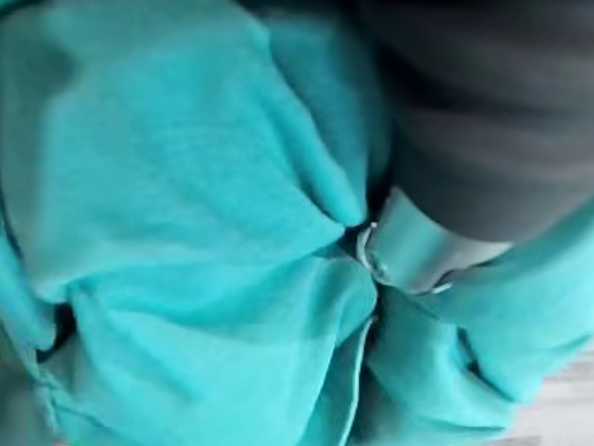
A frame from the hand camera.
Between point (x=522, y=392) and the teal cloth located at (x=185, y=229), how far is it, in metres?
Just about 0.110m.
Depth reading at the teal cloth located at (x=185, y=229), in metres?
0.080m.
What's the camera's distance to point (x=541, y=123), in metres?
The depth is 0.072m.
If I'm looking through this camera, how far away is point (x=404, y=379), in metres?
Point (x=404, y=379) sits about 0.139m away.
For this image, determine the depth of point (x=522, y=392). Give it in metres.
Its depth is about 0.141m.
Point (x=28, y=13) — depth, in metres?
About 0.068m.
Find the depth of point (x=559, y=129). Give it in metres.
0.073m from the camera.
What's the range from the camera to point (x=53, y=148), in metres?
It's 0.071m away.
